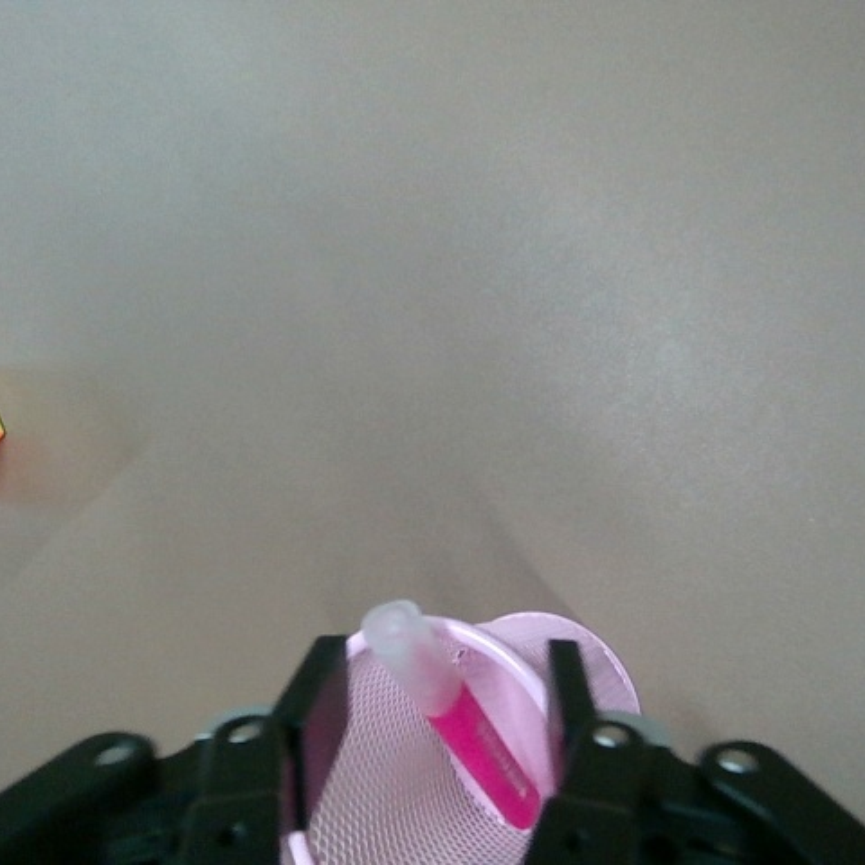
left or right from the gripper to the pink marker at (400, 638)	Left.
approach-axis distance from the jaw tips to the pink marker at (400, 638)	0.010 m.
